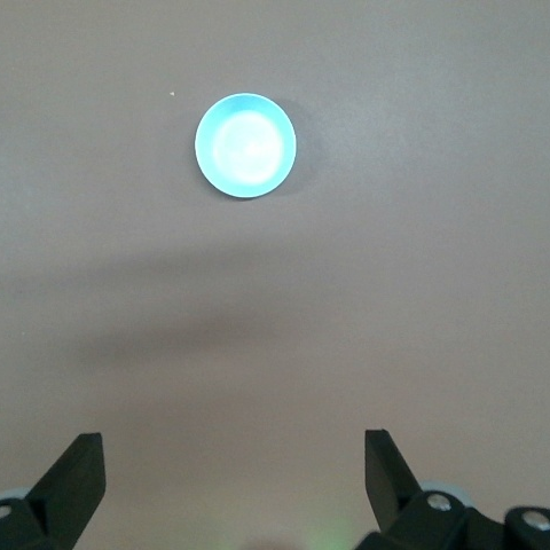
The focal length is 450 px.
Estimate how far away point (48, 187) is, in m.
0.58
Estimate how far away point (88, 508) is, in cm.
13.5
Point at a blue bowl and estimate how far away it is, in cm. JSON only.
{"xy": [245, 146], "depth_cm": 56.5}
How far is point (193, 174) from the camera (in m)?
0.58
